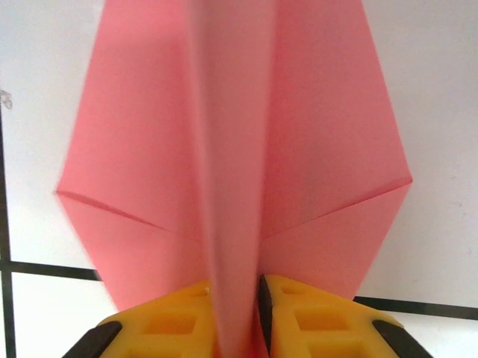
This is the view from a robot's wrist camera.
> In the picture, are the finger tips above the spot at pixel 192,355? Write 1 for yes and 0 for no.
1
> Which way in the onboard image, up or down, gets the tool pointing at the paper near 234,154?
up
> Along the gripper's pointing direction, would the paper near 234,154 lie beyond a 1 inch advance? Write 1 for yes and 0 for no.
0
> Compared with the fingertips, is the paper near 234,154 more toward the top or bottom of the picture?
top
